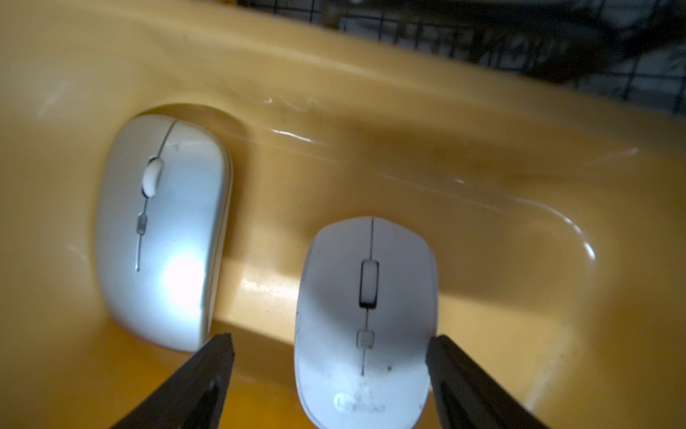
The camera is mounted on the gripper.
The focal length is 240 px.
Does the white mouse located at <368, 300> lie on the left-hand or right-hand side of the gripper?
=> right
